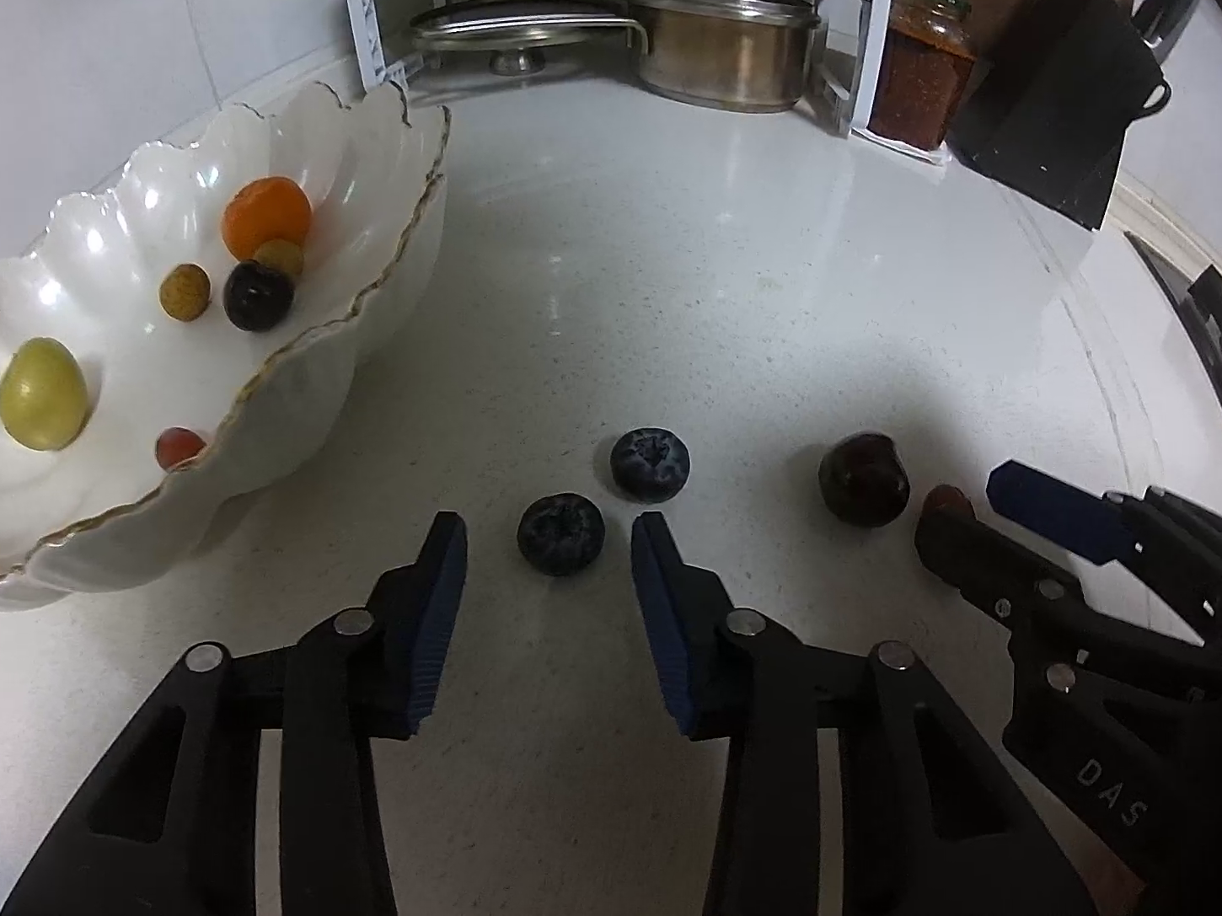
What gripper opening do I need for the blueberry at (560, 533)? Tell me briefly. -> The blueberry at (560, 533): about 0.9 inches.
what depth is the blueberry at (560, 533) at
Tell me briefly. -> Somewhere near 5.0 inches.
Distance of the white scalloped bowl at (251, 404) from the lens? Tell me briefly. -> It's roughly 3.4 inches from the lens.
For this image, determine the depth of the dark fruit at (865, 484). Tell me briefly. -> It's roughly 4.8 inches from the lens.
